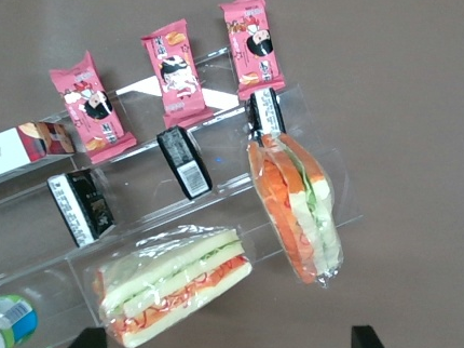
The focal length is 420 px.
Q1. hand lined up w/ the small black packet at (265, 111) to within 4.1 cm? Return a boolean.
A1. False

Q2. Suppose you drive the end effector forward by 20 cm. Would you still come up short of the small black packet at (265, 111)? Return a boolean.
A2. True

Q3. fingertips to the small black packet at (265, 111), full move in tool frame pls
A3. 1.5 cm to the right / 9.4 cm up / 27.3 cm forward

